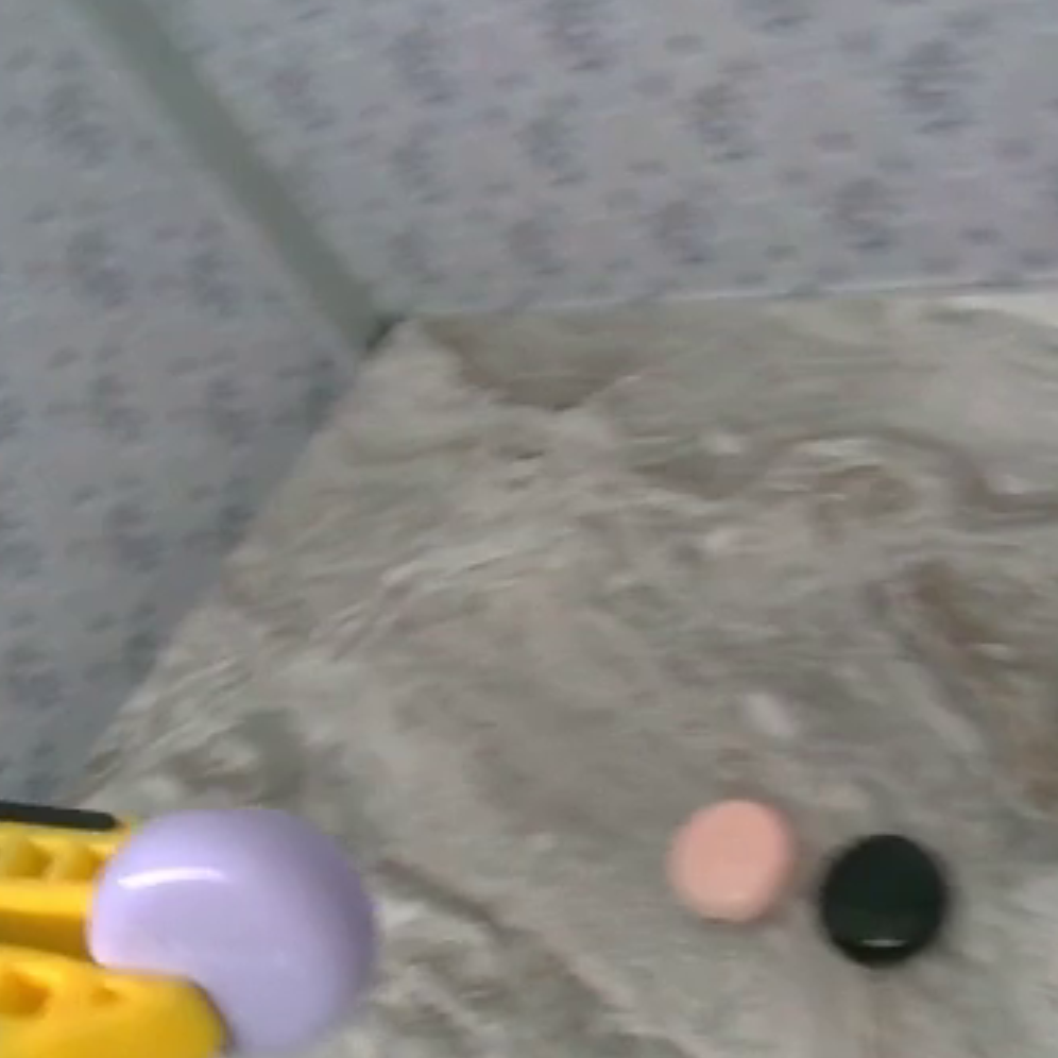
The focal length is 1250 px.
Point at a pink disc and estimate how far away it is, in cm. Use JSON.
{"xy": [731, 855], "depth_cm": 47.6}
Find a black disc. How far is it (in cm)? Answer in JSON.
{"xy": [887, 897], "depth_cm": 43.3}
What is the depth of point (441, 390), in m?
0.82
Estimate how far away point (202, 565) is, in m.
0.89
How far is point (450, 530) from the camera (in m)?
0.72
